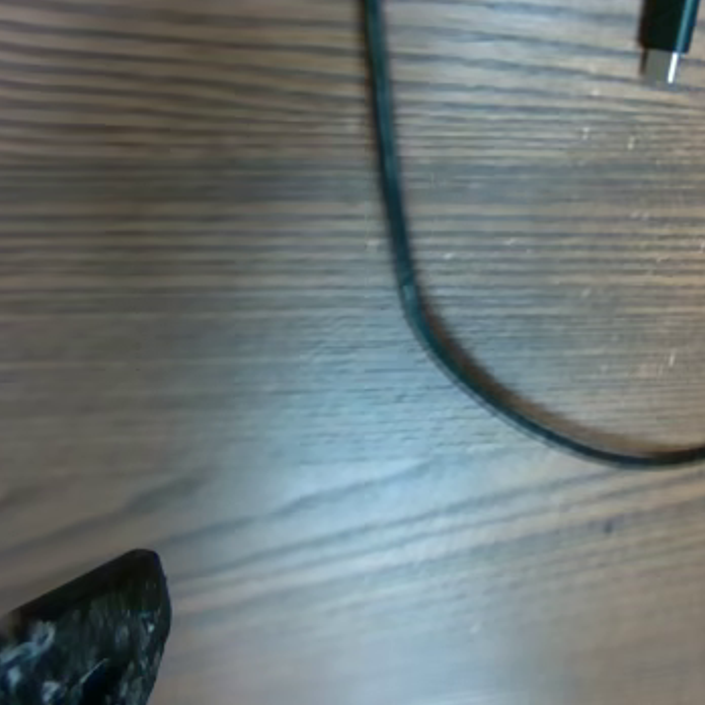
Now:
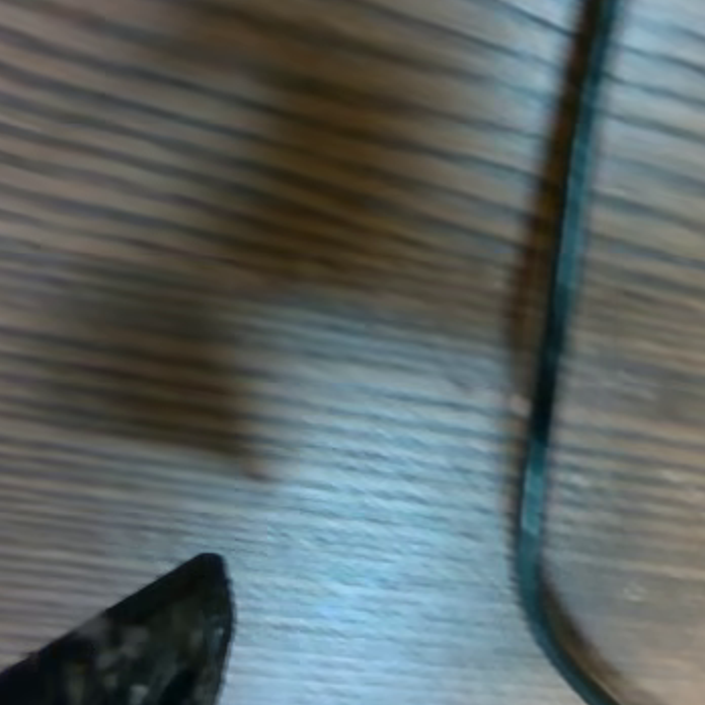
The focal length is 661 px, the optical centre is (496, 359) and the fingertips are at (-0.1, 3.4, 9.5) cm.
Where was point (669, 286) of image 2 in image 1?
[467, 108]
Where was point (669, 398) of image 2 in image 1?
[489, 186]
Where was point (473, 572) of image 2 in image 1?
[389, 333]
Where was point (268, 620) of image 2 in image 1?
[261, 389]
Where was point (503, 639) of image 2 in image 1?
[423, 378]
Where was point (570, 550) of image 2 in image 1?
[452, 306]
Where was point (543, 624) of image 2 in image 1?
[448, 363]
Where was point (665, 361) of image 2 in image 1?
[479, 160]
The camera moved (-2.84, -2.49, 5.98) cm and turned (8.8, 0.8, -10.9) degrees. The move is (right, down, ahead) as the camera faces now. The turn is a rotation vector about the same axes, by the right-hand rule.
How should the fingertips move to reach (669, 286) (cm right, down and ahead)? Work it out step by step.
Match in image 1: (467, 108)
Lens distortion: small
Without the rotation = (467, 108) rotated by (-8.8, -0.8, 10.9) degrees = (496, 216)
Shift in x = 496 - 669 = -173 px
Pixels from centre = 496 - 496 = 0 px
Depth = (focal length * move right - pixels from centre * move ahead) / shift = (661 * (-2.84) - 0 * 5.98) / (-173) = (-1877.24 - 0) / (-173) = -1877.24 / (-173) = 10.9 cm
Right of the camera = (x - centre x) * depth / focal length = (669 - 496) * 10.9 / 661 = 2.9 cm
Down from the camera = (y - centre y) * depth / focal length = (286 - 359) * 10.9 / 661 = -1.2 cm
Offset = (right, down, depth) - fingertips = (2.9, -1.2, 10.9) - (-0.1, 3.4, 9.5) = (3.0, -4.6, 1.4) cm
Would closing now pinch that exact spot? no
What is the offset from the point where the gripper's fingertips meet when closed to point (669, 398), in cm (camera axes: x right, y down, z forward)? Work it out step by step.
Match in image 1: (489, 186)
Lens distortion: small
Without the rotation = (489, 186) rotated by (-8.8, -0.8, 10.9) degrees = (503, 291)
Shift in x = 503 - 669 = -166 px
Pixels from centre = 503 - 496 = 7 px
Depth = (focal length * move right - pixels from centre * move ahead) / shift = (661 * (-2.84) - 7 * 5.98) / (-166) = (-1877.24 - 41.86) / (-166) = -1919.1 / (-166) = 11.6 cm
Right of the camera = (x - centre x) * depth / focal length = (669 - 496) * 11.6 / 661 = 3.0 cm
Down from the camera = (y - centre y) * depth / focal length = (398 - 359) * 11.6 / 661 = 0.7 cm
Offset = (right, down, depth) - fingertips = (3.0, 0.7, 11.6) - (-0.1, 3.4, 9.5) = (3.1, -2.7, 2.1) cm
Would closing now pinch that exact spot? no
